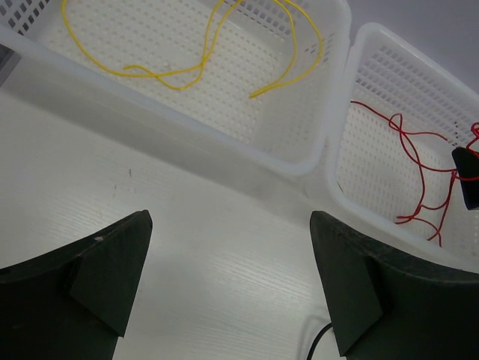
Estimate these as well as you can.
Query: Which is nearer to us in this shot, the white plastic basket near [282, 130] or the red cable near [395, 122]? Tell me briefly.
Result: The white plastic basket sits closer.
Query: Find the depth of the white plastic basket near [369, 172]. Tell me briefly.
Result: It's 0.453 metres away.
